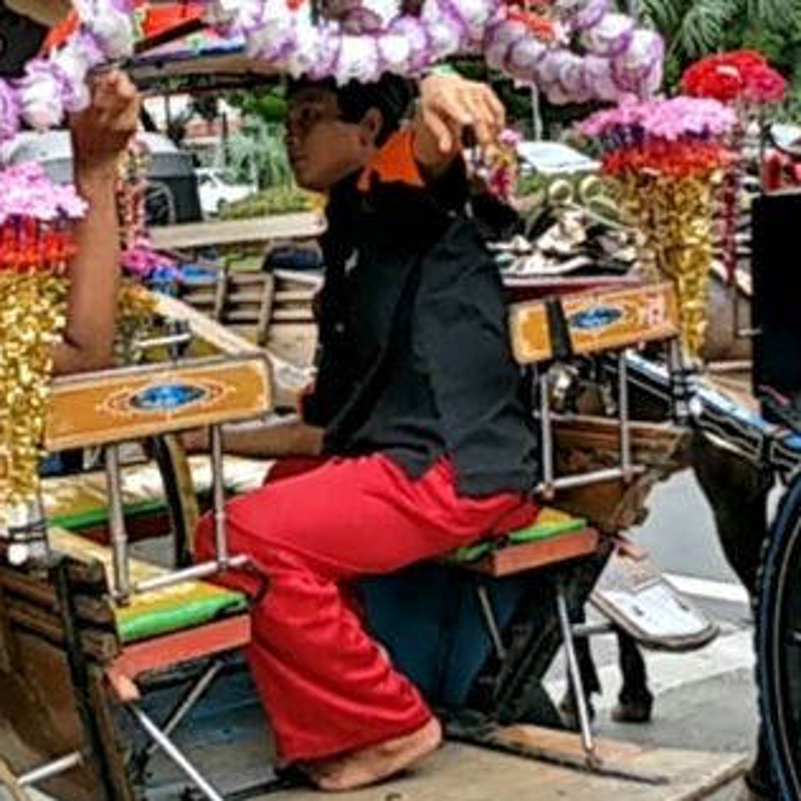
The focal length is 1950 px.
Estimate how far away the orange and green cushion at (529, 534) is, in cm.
422.7
